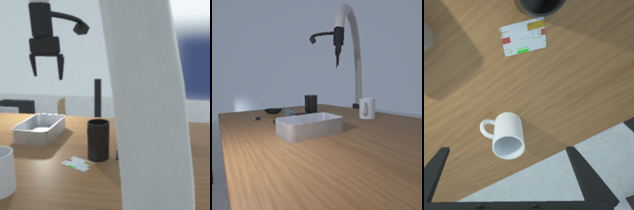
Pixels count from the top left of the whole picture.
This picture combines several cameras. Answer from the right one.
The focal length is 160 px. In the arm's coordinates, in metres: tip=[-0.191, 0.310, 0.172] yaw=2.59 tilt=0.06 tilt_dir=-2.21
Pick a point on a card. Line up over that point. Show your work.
Card: pixel (523, 36)
Where the gripper would land: (507, 70)
Offset right in the picture ≈ 0.033 m
Offset up in the picture ≈ 0.068 m
Picture right, in the arm's axes = (cos(yaw), sin(yaw)) = (cos(2.59), sin(2.59)) = (-0.852, 0.524)
Picture up, in the arm's axes = (-sin(yaw), cos(yaw)) = (-0.524, -0.852)
Move = offset right * picture right + offset up * picture up = 0.033 * (-0.852, 0.524) + 0.068 * (-0.524, -0.852) = (-0.064, -0.041) m
Target = tip + move = (-0.191, 0.310) + (-0.064, -0.041) = (-0.255, 0.269) m
Distance to move = sqrt((-0.064)^2 + (-0.041)^2) = 0.076 m
Lined up already (within 0.02 m)? 0.076 >= 0.02, so no
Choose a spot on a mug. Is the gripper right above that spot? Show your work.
Mug: pixel (505, 129)
Where the gripper would land: (507, 70)
Offset right in the picture ≈ -0.005 m
Offset up in the picture ≈ -0.106 m
Picture right, in the arm's axes = (cos(yaw), sin(yaw)) = (cos(2.59), sin(2.59)) = (-0.852, 0.524)
Picture up, in the arm's axes = (-sin(yaw), cos(yaw)) = (-0.524, -0.852)
Move = offset right * picture right + offset up * picture up = -0.005 * (-0.852, 0.524) + (-0.106) * (-0.524, -0.852) = (0.060, 0.088) m
Target = tip + move = (-0.191, 0.310) + (0.060, 0.088) = (-0.131, 0.398) m
Distance to move = sqrt(0.060^2 + 0.088^2) = 0.107 m
Lined up (within 0.02 m)? 0.107 >= 0.02, so no
